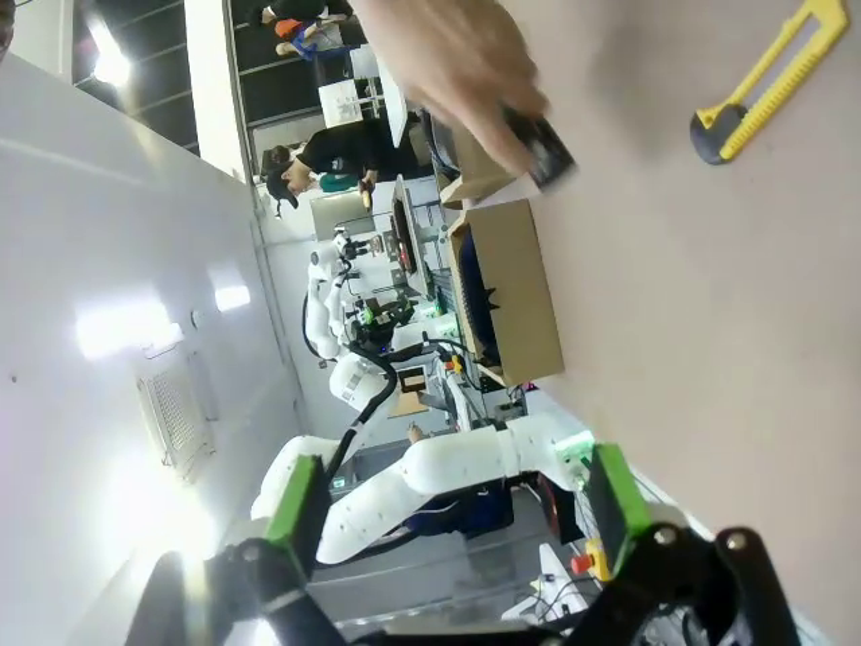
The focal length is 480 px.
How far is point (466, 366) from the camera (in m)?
2.621
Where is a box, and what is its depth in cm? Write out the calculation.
Position in the image: (503, 228)
Endpoints: (483, 209), (521, 382)
Apparent size = √((521 - 483)² + (382 - 209)²) = 177 px
Real size ≈ 23.3 cm
Depth = focal length × real size / apparent size = 480 × 23.3 / 177 = 63.2 cm
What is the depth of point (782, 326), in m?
0.232
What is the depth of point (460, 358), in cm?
266.7
